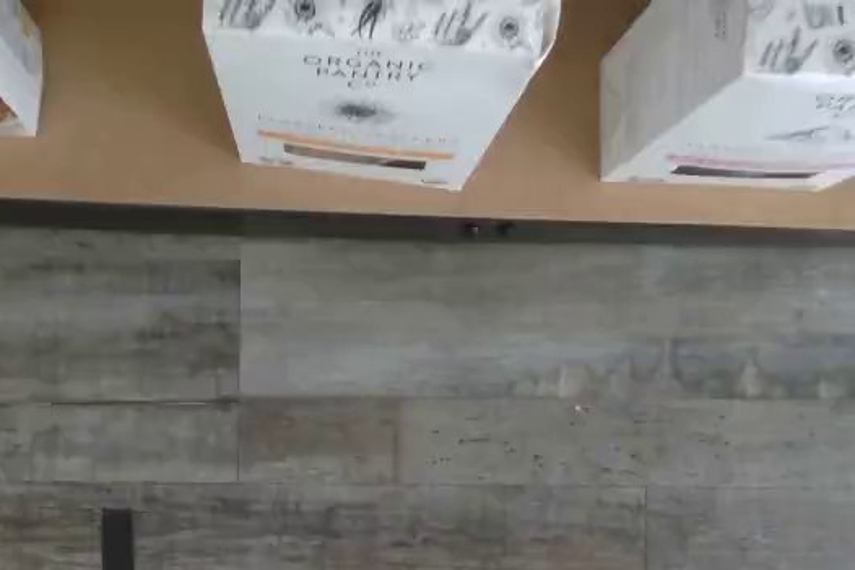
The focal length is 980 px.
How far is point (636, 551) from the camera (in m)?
0.596
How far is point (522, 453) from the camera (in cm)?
59.6
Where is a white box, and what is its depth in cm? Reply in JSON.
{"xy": [394, 90], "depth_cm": 38.4}
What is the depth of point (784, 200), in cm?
52.8
